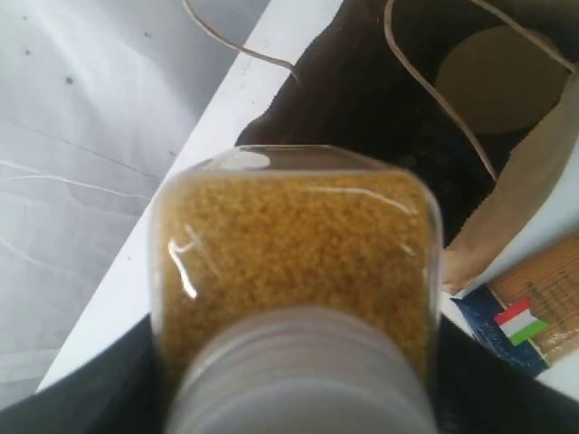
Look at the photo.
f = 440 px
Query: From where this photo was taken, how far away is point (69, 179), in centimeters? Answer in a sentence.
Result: From where the picture was taken, point (69, 179) is about 67.6cm away.
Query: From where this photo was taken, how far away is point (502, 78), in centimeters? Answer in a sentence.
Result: From where the picture was taken, point (502, 78) is about 35.0cm away.
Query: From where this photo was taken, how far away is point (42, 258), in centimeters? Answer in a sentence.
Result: From where the picture was taken, point (42, 258) is about 72.5cm away.
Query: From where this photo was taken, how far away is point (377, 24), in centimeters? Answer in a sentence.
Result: From where the picture was taken, point (377, 24) is about 33.9cm away.
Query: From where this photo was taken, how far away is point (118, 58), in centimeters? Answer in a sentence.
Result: From where the picture was taken, point (118, 58) is about 61.8cm away.
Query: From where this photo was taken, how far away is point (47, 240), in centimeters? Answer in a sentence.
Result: From where the picture was taken, point (47, 240) is about 70.9cm away.
